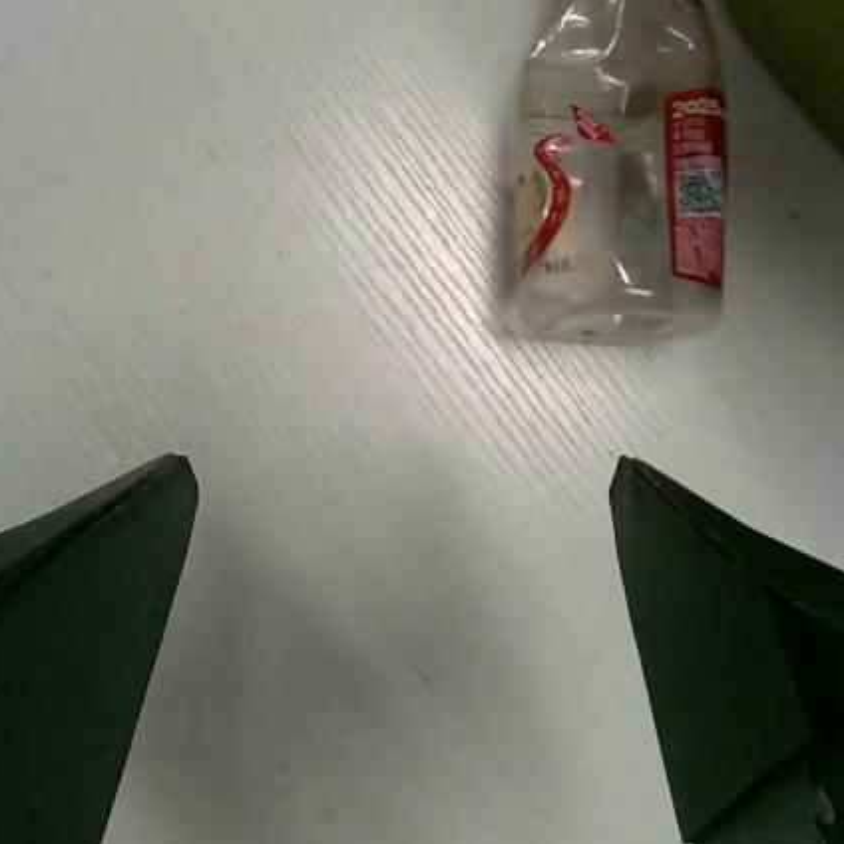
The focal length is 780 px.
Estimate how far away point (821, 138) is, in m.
0.260
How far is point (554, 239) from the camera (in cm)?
21.1
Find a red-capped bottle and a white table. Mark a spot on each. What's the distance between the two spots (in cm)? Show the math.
Red-capped bottle: at (614, 178), depth ≈ 21.3 cm
White table: at (96, 202), depth ≈ 24.3 cm
Offset in the image plane ≈ 15.5 cm
Depth offset = 24.3 − 21.3 = 3.0 cm
Distance = √(offset in the image plane² + depth offset²) = √(15.5² + 3.0²) = 15.8 cm
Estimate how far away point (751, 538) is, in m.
0.105
